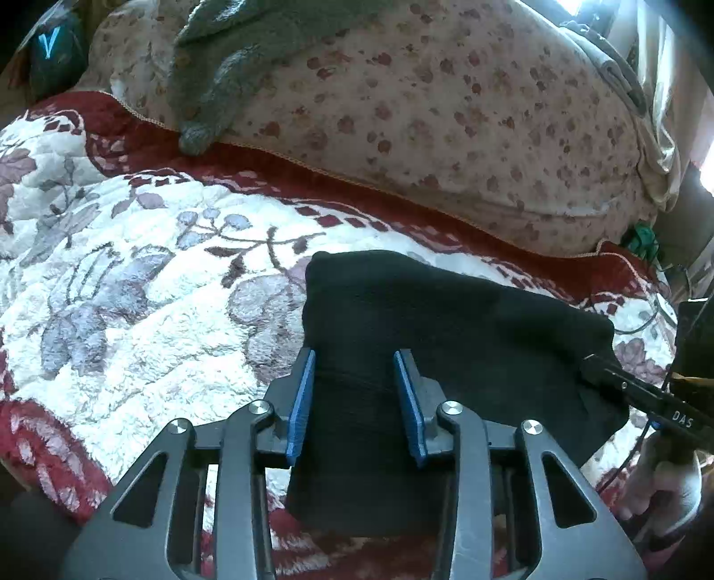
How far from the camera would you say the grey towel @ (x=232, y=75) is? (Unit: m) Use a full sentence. The camera is separated from the grey towel @ (x=232, y=75) by 0.278 meters.
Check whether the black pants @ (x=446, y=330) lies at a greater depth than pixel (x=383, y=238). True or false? False
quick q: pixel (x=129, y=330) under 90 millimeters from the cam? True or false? False
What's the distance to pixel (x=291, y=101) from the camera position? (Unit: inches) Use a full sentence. Relative to the camera, pixel (x=291, y=101) sits at a depth of 13.5 inches.
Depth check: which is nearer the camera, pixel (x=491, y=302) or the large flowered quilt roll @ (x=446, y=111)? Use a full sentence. From the camera's viewpoint, the closer of pixel (x=491, y=302) and the large flowered quilt roll @ (x=446, y=111) is pixel (x=491, y=302).
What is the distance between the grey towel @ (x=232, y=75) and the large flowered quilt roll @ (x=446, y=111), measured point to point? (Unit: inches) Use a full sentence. Measured point to point, the grey towel @ (x=232, y=75) and the large flowered quilt roll @ (x=446, y=111) are 13.6 inches apart.
